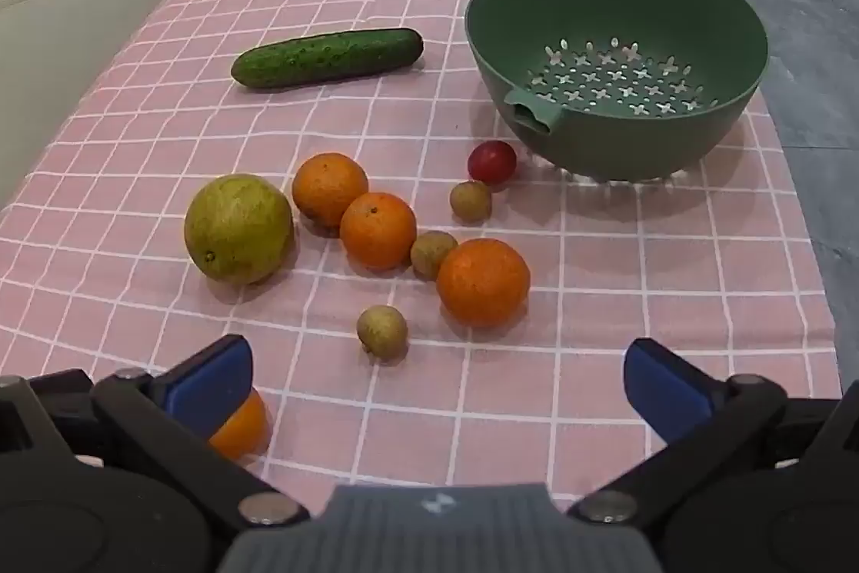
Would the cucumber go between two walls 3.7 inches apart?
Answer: yep
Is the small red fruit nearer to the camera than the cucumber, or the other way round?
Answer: Pretty sure it's the small red fruit.
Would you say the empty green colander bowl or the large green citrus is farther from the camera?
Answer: Farther: the empty green colander bowl
